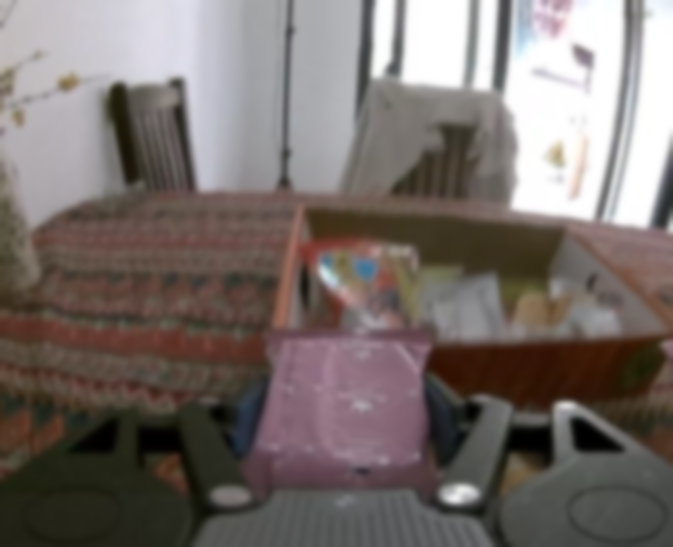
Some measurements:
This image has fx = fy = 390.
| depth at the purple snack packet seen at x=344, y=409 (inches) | 4.7 |
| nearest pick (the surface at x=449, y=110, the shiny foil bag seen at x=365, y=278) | shiny foil bag seen at x=365, y=278 |
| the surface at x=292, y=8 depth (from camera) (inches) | 55.5 |
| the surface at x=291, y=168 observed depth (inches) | 73.0 |
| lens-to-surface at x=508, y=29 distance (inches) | 65.2 |
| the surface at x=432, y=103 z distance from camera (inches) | 43.8 |
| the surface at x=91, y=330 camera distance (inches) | 12.3 |
